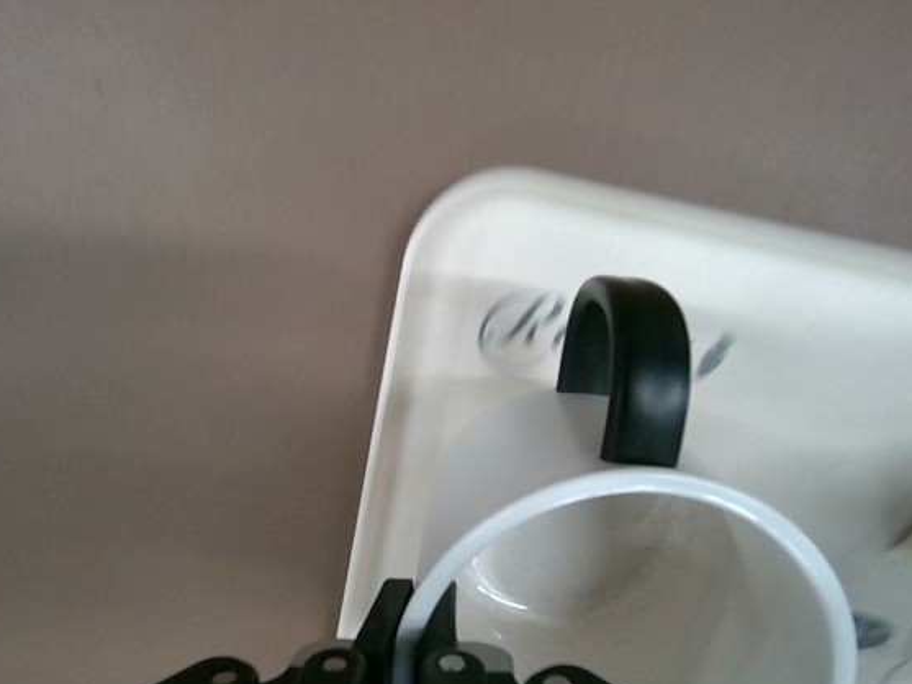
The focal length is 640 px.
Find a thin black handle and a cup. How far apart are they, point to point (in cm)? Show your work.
Thin black handle: pixel (624, 351), depth ≈ 12.5 cm
Cup: pixel (591, 544), depth ≈ 20.4 cm
Difference across the image ≈ 5.7 cm
Depth difference = 20.4 − 12.5 = 7.9 cm
Straight-line distance = √(difference across the image² + depth difference²) = √(5.7² + 7.9²) = 9.7 cm
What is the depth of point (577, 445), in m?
0.136
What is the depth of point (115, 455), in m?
0.231
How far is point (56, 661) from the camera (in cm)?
25.2
